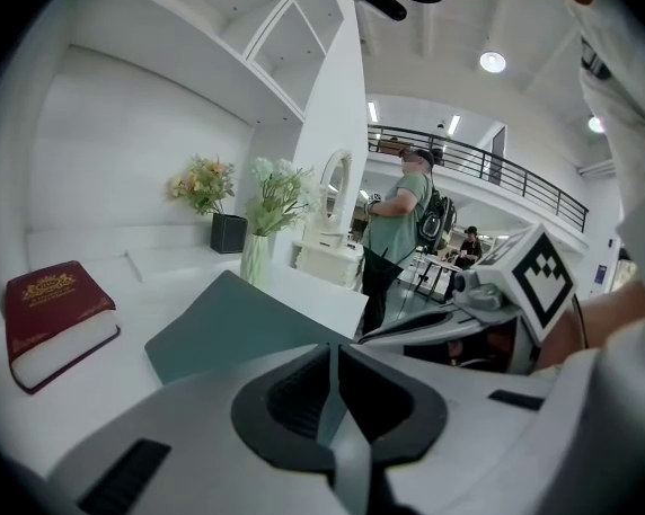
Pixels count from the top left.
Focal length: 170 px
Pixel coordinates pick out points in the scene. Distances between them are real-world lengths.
The estimated distance from point (276, 114) to point (263, 228) is 17.8 inches.
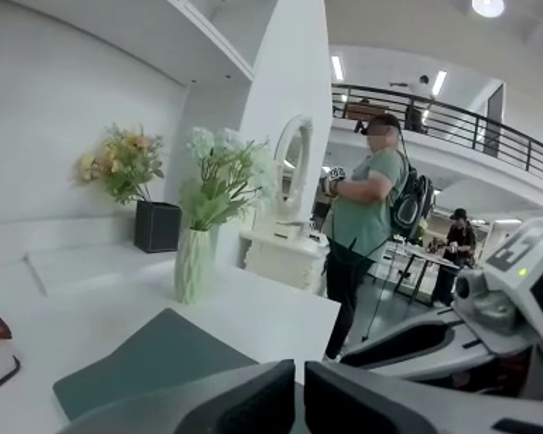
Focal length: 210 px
The estimated distance from point (307, 318) to point (212, 212) is 10.1 inches.
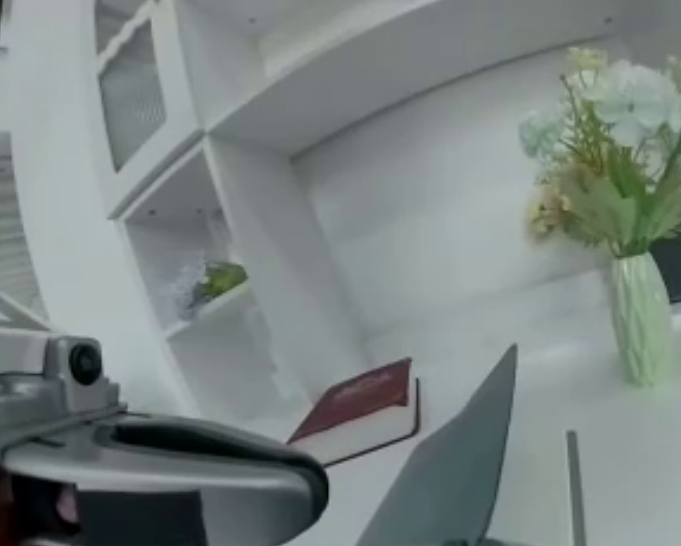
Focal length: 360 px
The estimated distance from point (213, 365) to point (294, 523) is 29.2 inches.
